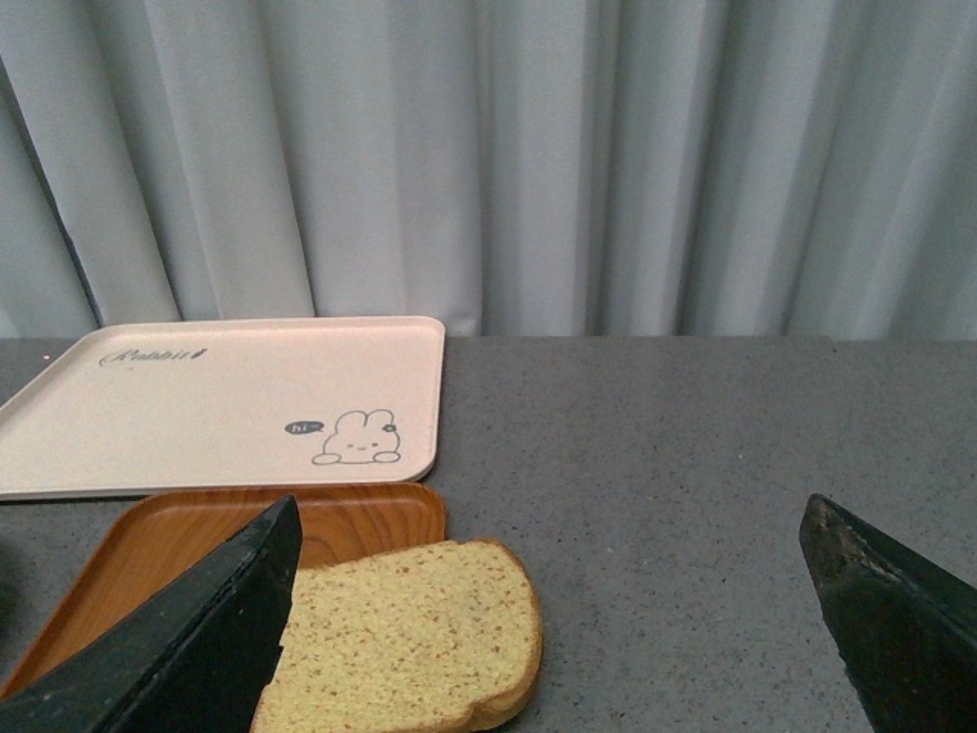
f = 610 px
forward reach from the gripper tips to the orange tray at [351, 523] (inches) ... 9.0
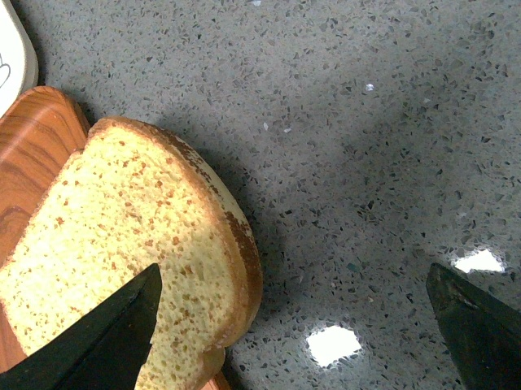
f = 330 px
forward reach from the gripper tips to the orange tray at [44, 126] (inches) ... 4.4
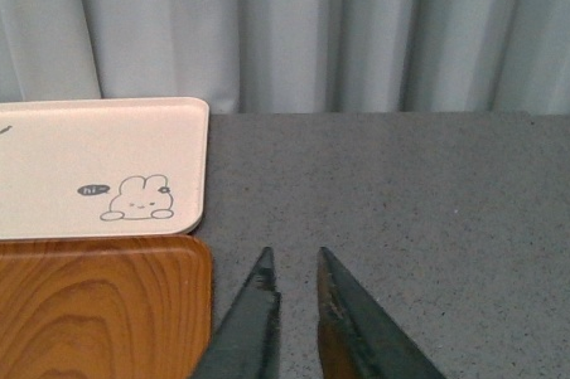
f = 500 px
forward reach from the gripper tips to the orange tray at [58, 341] (inches) ... 6.3
